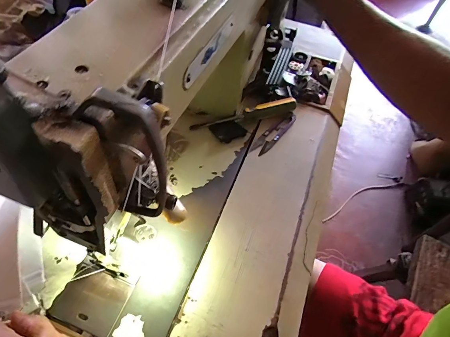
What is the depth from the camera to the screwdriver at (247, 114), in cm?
45.3
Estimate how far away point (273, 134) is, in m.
0.443
